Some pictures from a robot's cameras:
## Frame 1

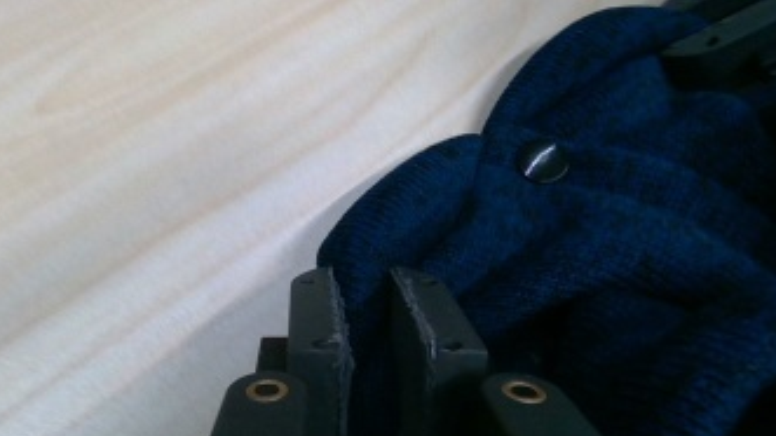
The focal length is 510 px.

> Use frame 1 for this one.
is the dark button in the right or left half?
Right
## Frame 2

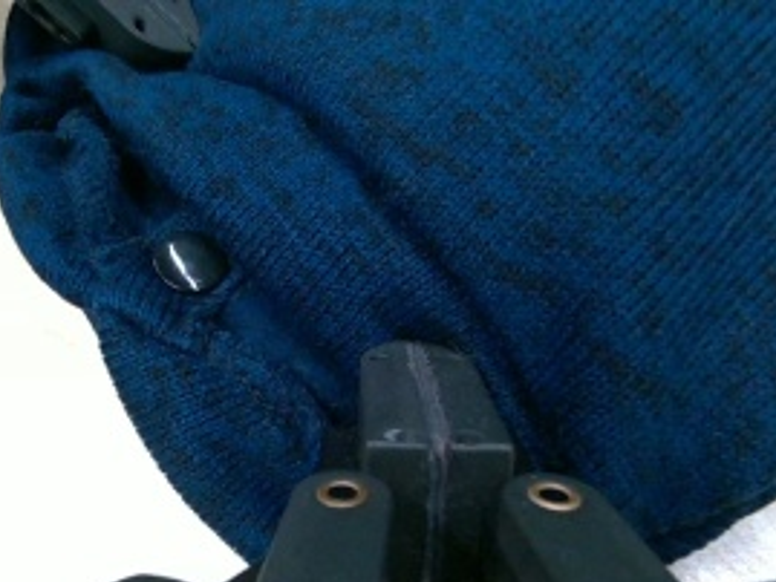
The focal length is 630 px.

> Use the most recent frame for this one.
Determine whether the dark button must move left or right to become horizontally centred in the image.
Right
